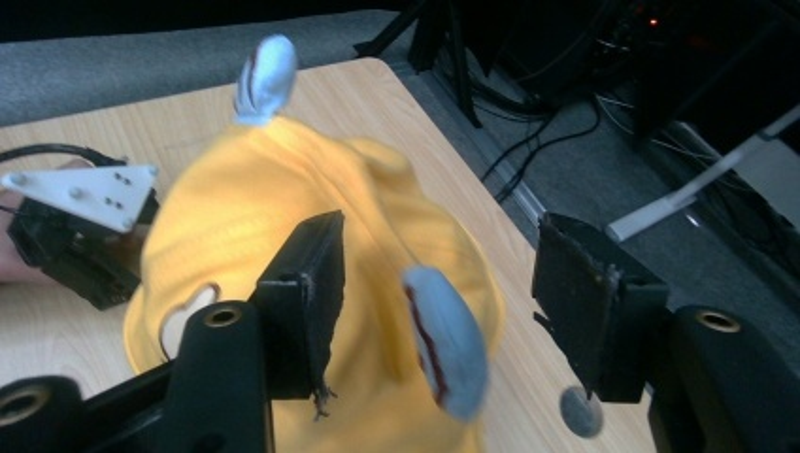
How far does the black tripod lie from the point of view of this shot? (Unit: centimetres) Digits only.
152.4
